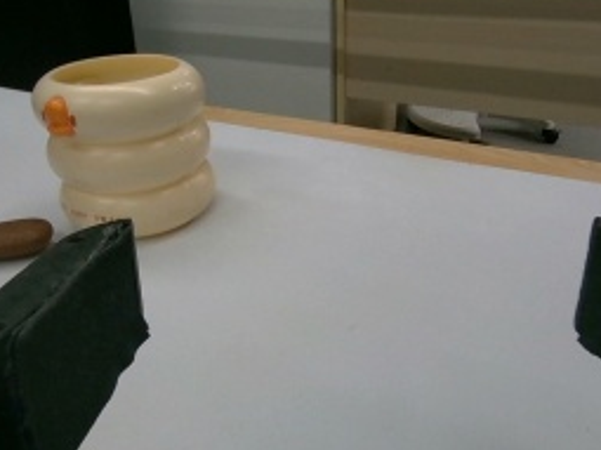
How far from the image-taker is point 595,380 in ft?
0.71

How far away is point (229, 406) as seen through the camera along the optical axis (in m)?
0.21

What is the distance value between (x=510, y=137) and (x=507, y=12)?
0.80 m

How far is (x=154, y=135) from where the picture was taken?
0.30m

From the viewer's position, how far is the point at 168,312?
269 millimetres

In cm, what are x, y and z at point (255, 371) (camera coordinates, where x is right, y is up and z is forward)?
(-2.0, -6.5, 23.1)

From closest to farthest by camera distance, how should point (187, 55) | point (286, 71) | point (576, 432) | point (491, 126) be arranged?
point (576, 432) < point (286, 71) < point (187, 55) < point (491, 126)

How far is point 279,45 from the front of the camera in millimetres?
1571

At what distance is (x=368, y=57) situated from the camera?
1.50 m

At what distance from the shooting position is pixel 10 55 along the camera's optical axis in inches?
46.58

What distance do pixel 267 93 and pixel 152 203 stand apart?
1422mm

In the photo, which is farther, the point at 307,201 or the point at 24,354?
the point at 307,201

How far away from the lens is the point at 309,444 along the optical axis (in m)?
0.20

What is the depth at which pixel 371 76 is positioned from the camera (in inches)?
60.36

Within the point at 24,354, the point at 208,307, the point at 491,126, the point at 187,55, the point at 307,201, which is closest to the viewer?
the point at 24,354

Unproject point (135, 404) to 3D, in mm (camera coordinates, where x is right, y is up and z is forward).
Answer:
(-69, -75, 218)

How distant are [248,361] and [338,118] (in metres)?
1.45

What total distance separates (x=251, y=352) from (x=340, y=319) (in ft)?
0.16

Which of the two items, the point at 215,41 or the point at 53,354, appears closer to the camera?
the point at 53,354

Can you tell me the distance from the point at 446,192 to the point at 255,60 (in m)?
1.38

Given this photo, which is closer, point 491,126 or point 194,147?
point 194,147

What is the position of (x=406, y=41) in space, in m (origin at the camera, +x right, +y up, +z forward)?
(0.301, 0.521, 1.425)

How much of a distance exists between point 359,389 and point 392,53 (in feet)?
4.55
